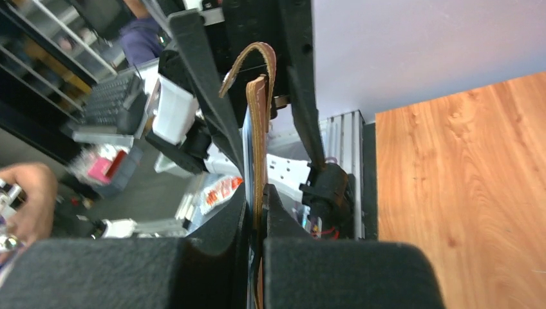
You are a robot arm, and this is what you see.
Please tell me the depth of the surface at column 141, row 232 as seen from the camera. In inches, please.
36.0 inches.
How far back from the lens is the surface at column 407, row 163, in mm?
570 millimeters.
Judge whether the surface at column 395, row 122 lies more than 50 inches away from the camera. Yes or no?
No.
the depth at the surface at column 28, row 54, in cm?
360.1 centimeters.
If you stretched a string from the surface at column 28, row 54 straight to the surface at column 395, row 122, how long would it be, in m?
4.713 meters.
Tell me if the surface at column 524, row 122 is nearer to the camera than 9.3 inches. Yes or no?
No.
